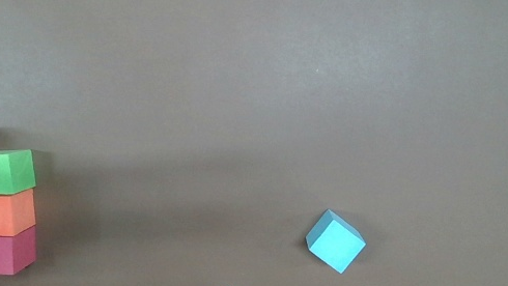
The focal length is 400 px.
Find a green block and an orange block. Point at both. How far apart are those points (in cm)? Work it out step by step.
Green block: pixel (0, 172), depth ≈ 57.9 cm
Orange block: pixel (0, 216), depth ≈ 59.1 cm
Gap in the image plane ≈ 6.6 cm
Depth gap = 59.1 - 57.9 = 1.2 cm
Straight-line distance = √(gap in the image plane² + depth gap²) = √(6.6² + 1.2²) = 6.7 cm
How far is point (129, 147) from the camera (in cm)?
63.0
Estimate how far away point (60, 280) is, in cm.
66.5
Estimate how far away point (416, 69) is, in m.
0.60
